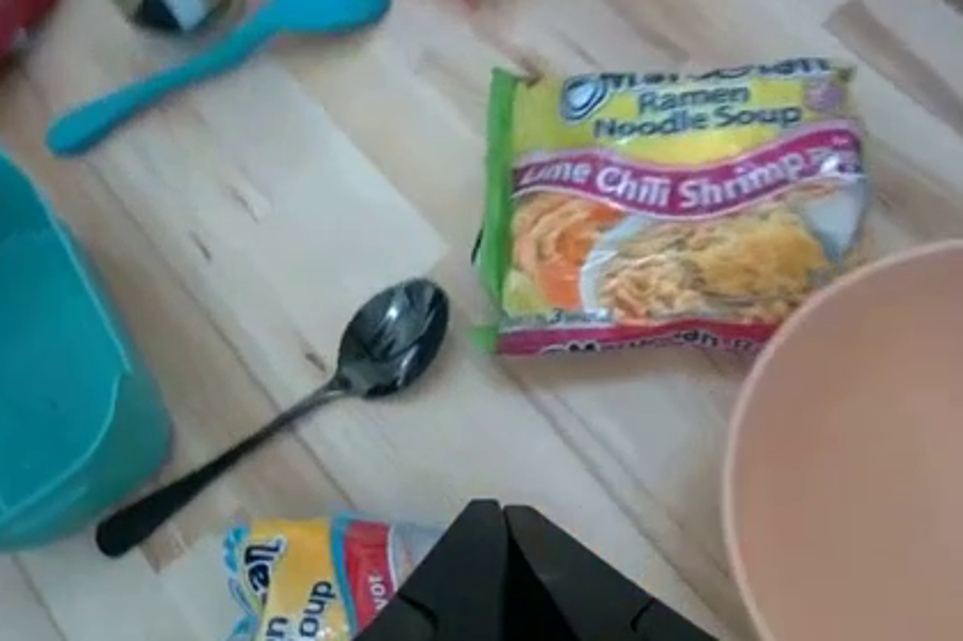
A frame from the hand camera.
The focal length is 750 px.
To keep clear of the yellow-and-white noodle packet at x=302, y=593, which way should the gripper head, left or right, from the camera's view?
right
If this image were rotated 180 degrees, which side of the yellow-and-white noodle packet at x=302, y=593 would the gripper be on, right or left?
left
